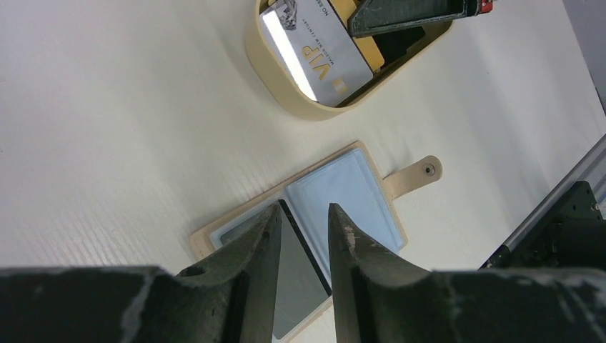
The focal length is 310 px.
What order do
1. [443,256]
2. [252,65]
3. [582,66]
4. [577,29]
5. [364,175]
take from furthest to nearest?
[577,29] → [582,66] → [443,256] → [364,175] → [252,65]

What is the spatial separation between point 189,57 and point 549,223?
41.7 cm

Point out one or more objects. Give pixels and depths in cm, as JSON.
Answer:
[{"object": "black credit card", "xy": [303, 282], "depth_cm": 22.9}, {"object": "grey-white credit card", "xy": [315, 53], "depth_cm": 22.9}]

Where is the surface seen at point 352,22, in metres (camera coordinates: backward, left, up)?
(-0.226, -0.033, 0.110)

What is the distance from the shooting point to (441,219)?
30.2 centimetres

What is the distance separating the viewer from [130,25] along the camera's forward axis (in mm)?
203

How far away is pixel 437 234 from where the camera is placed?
298mm

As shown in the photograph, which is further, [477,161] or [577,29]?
[577,29]

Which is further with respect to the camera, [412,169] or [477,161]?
[477,161]

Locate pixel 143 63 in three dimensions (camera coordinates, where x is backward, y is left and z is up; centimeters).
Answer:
(-20.4, 10.9, 7.3)

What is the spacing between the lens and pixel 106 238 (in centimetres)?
18.8

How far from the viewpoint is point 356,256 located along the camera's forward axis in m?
0.083

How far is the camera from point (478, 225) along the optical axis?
323 mm

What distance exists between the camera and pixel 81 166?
18.5cm

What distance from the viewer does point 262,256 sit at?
0.085 metres

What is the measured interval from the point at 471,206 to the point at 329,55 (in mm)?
217

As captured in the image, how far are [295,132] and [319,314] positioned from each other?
142 millimetres

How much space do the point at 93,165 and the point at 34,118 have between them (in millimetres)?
40
